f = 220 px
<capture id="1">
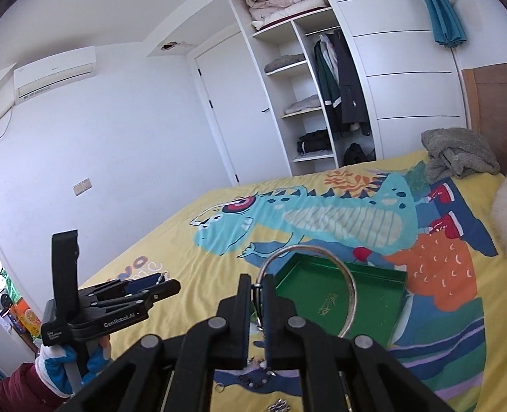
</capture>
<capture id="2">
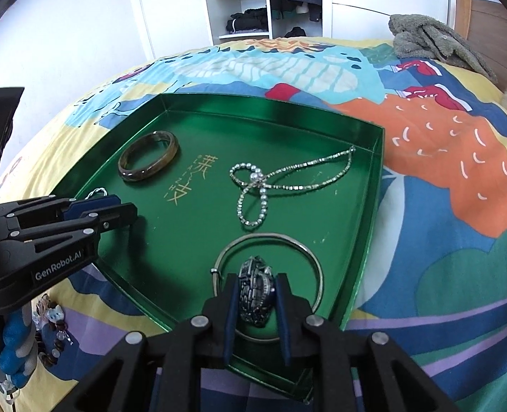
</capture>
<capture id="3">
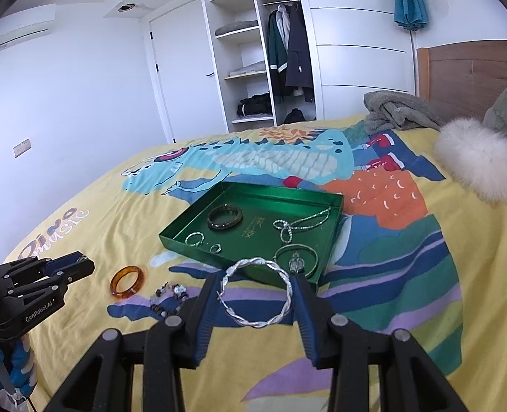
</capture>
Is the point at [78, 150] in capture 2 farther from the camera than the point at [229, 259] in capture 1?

No

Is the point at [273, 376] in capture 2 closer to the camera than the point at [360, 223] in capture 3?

Yes

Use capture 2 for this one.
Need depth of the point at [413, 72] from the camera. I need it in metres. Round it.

0.3m

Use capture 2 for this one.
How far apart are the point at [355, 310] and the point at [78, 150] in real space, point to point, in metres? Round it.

0.4m

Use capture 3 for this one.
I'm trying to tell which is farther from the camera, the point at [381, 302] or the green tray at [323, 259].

The green tray at [323, 259]

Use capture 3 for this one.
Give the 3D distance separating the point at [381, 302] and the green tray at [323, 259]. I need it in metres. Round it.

0.1m

